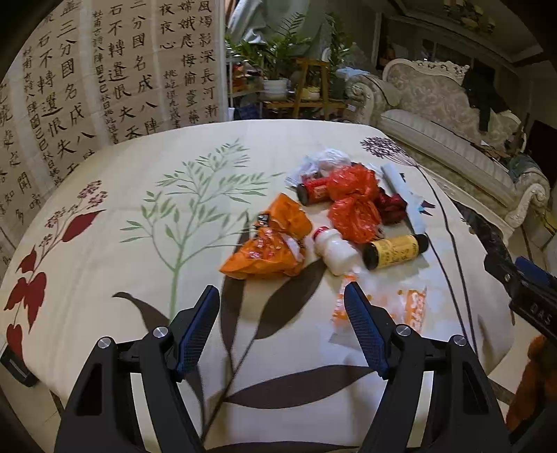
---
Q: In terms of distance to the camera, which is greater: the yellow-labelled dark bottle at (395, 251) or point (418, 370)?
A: The yellow-labelled dark bottle at (395, 251)
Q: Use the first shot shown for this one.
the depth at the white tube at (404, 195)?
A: ~210 mm
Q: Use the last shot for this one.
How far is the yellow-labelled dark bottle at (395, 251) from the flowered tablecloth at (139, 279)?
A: ~223 mm
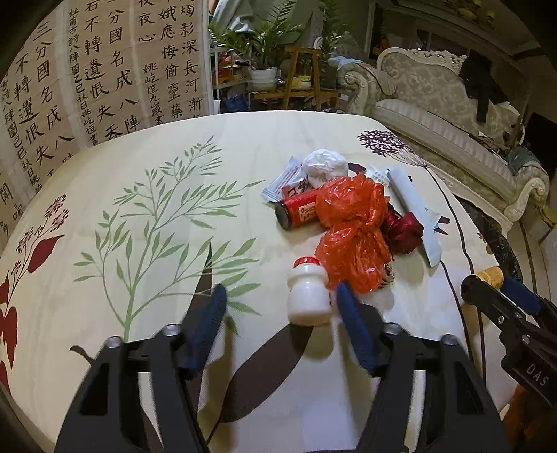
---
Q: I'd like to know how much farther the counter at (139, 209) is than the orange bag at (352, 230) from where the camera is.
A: ~56 mm
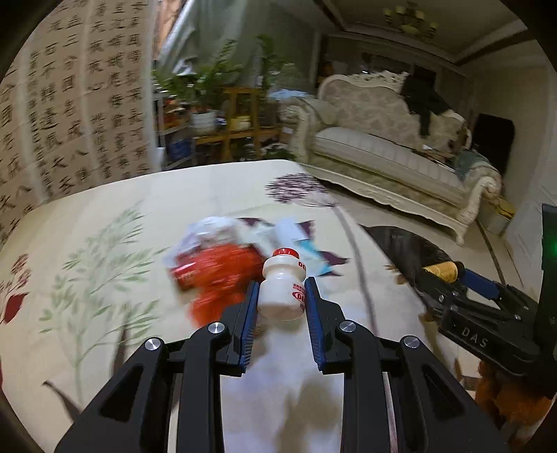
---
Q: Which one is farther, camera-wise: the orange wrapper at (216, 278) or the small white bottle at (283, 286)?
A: The orange wrapper
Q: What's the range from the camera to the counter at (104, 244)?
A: ~219 mm
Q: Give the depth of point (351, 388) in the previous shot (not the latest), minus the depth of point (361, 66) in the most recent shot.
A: -3640 mm
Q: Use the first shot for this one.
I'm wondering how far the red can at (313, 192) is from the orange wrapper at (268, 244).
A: ~95 mm
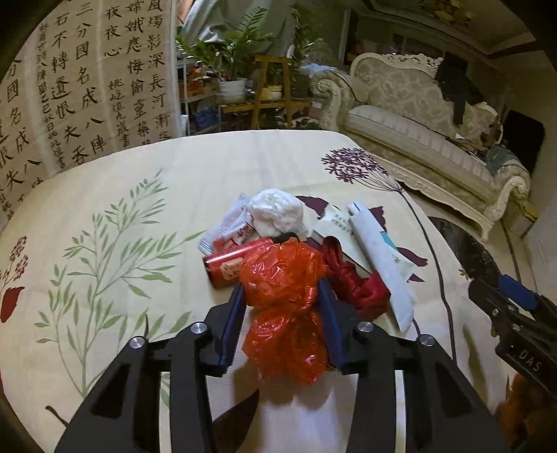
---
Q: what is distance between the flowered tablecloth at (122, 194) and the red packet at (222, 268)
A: ~195 mm
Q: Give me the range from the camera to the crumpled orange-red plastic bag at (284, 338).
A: ~100 mm
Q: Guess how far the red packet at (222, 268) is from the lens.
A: ~135 mm
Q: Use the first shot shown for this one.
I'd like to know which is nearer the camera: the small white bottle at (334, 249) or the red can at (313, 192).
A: The small white bottle
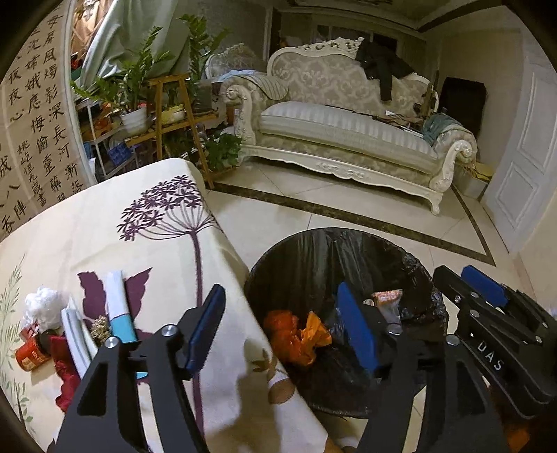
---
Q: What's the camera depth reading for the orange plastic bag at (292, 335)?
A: ~264 mm
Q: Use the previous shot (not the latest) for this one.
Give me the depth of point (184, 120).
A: ~858 mm
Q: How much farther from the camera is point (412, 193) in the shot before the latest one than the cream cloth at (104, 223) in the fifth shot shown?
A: 1194 mm
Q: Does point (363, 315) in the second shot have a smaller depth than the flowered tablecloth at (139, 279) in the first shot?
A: Yes
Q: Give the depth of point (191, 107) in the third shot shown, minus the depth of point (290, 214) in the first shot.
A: 887 mm
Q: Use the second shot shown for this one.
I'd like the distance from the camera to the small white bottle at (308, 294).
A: ~114 mm
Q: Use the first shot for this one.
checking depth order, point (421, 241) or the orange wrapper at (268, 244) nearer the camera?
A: The orange wrapper at (268, 244)
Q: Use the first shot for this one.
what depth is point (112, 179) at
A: ~274 mm
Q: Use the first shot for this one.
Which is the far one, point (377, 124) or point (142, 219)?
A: Point (377, 124)
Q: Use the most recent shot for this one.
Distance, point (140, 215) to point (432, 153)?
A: ~1543 mm
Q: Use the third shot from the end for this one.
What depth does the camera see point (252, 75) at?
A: ~1361 mm
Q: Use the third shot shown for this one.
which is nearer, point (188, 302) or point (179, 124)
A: Point (188, 302)
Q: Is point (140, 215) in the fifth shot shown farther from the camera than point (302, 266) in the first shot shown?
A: Yes
